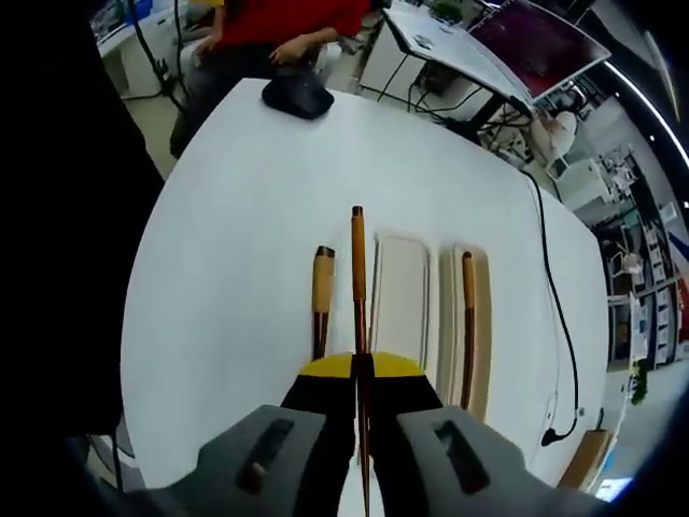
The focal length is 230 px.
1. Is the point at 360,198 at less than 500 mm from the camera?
Yes.
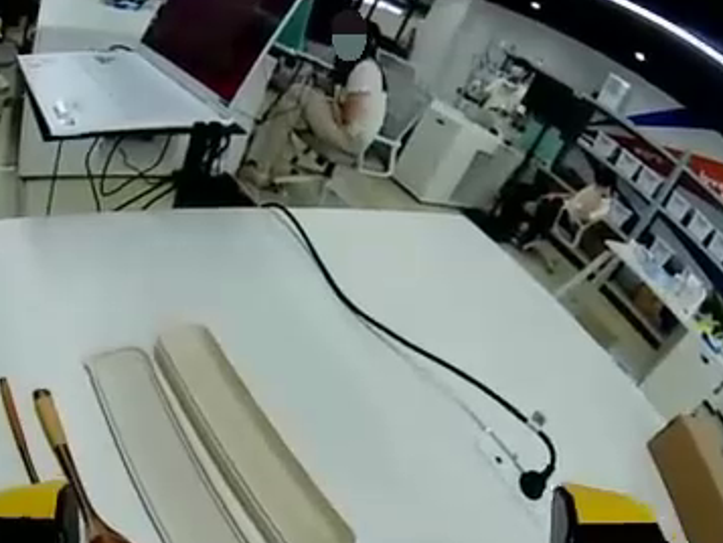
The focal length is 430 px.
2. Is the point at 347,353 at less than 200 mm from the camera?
No.
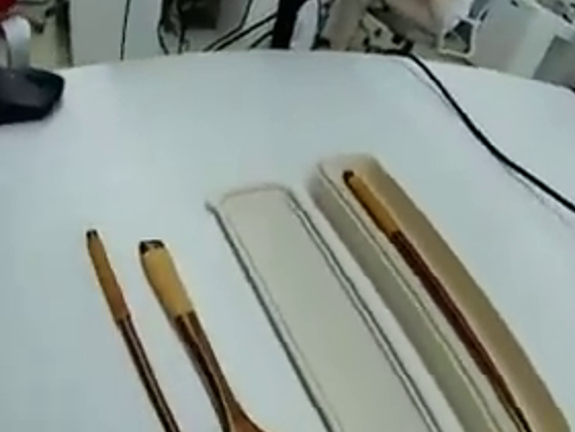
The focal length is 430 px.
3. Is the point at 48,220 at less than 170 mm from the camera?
No.
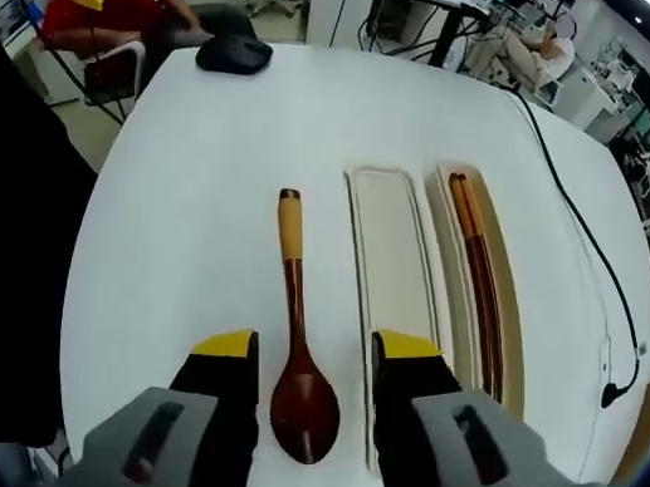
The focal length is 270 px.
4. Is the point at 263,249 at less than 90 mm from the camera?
No.
